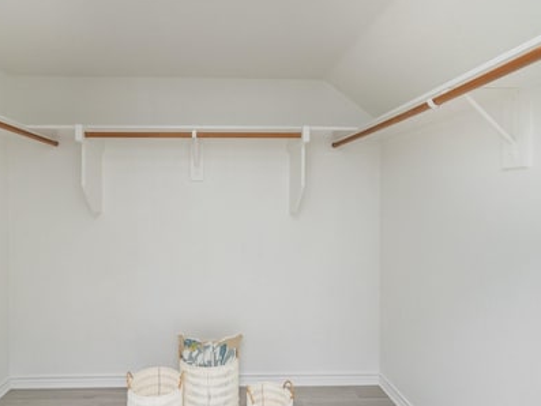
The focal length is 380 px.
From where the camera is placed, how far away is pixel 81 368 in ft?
7.67

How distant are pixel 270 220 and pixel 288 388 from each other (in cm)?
101

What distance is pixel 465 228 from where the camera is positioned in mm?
1806

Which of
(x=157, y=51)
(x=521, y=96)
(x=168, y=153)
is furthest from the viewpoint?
(x=168, y=153)

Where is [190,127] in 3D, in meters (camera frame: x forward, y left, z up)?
(2.02, 0.44, 0.41)

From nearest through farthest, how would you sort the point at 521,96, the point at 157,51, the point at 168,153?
the point at 521,96, the point at 157,51, the point at 168,153

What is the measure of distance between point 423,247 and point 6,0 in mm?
2266

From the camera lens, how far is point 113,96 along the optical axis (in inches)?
93.4

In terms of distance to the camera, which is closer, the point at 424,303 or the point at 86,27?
the point at 86,27

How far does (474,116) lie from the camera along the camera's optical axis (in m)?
1.74

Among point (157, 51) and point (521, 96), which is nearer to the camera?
point (521, 96)

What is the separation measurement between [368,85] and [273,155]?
2.29ft

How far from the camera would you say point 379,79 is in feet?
7.07

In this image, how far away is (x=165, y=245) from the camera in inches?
95.4

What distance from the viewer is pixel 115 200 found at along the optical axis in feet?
7.73

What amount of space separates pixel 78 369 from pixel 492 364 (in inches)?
90.2

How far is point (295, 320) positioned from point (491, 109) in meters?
1.65

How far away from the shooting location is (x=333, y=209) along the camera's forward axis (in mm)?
2603

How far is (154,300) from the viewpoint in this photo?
2407mm

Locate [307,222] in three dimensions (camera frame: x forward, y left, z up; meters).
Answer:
(2.57, -0.23, -0.13)

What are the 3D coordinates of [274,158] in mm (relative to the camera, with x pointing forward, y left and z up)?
(2510, -12, 289)

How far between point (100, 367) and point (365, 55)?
2.45 m

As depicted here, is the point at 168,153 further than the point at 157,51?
Yes
